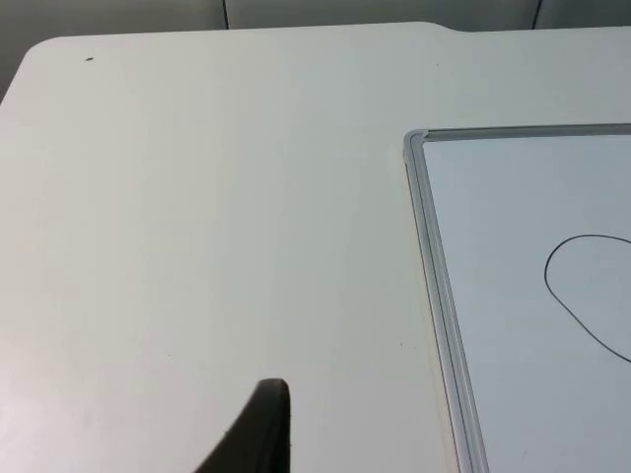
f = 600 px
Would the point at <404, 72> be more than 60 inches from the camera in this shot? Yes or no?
no
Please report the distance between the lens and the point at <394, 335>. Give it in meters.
The point at <394, 335> sits about 0.450 meters away.
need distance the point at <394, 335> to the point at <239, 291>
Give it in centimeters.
My estimate is 12.8 centimeters.
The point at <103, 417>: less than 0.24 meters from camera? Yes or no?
no
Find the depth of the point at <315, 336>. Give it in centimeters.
Approximately 45.1 centimeters.
